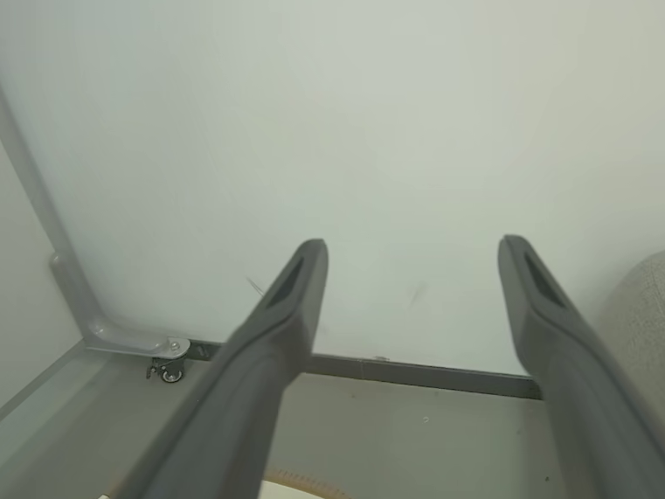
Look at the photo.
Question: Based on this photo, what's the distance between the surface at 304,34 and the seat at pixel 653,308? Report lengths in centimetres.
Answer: 44.6cm

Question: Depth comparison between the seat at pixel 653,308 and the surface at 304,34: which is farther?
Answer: the surface at 304,34

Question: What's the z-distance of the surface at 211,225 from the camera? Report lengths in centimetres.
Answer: 67.9cm

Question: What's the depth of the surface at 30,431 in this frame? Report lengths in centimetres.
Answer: 76.2cm

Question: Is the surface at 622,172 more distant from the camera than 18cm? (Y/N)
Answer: Y

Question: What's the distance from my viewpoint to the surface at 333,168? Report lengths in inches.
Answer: 22.0in

